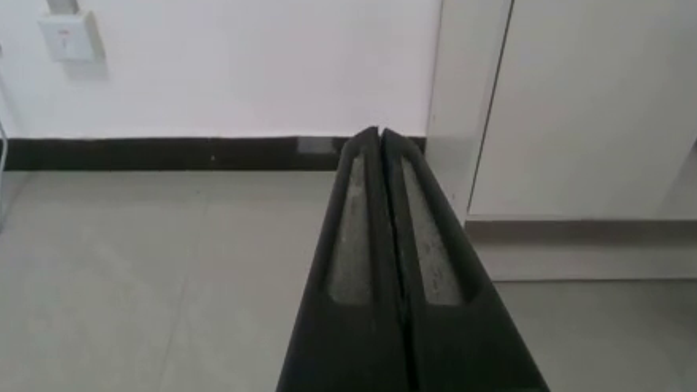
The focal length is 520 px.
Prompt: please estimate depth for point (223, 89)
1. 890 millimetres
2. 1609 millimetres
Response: 1. 890 millimetres

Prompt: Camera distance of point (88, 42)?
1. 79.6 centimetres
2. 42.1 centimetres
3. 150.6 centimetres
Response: 1. 79.6 centimetres

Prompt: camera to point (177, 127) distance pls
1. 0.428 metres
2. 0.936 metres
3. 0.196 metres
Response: 2. 0.936 metres

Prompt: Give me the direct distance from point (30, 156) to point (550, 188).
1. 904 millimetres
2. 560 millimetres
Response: 1. 904 millimetres

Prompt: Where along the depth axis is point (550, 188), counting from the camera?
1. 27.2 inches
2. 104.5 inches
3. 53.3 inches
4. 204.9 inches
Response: 1. 27.2 inches

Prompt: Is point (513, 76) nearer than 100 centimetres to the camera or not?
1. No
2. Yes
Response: 2. Yes

